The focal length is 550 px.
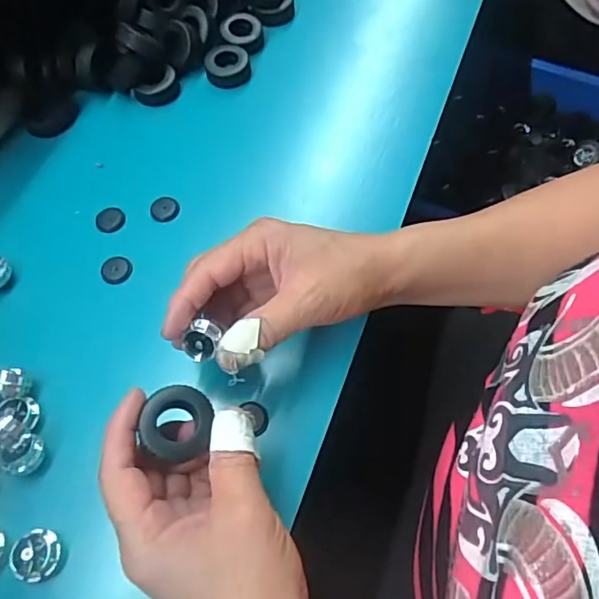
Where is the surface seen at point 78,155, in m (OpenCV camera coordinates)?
(-0.181, -0.118, 0.453)

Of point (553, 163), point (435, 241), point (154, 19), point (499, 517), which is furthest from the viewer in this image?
point (553, 163)

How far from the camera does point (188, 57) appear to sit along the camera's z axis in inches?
19.06

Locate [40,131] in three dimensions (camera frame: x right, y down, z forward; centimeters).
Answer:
(-21.6, -14.0, 46.3)

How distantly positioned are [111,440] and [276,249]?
0.131 meters

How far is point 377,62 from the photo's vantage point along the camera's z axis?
48.5 cm

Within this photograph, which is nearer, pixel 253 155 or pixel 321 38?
pixel 253 155

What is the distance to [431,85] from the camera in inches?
18.35

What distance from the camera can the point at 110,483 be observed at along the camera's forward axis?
0.261 m

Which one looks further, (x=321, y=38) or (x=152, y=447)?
(x=321, y=38)

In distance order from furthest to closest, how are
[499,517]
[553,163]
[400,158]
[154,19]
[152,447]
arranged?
[553,163]
[154,19]
[400,158]
[152,447]
[499,517]

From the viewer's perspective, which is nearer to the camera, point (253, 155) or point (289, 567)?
point (289, 567)

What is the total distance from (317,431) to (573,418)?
16.0 centimetres

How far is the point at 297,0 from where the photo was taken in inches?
20.80

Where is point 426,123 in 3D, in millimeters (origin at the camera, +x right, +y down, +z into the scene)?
(104, -143, 447)

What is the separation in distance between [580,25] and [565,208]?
530 mm

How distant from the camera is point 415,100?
0.461 metres

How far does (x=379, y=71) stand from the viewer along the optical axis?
0.481 metres

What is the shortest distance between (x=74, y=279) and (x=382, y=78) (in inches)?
11.95

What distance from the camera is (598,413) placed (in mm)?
206

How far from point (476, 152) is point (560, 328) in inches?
21.78

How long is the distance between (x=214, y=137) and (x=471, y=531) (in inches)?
13.35

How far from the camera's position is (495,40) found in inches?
28.24
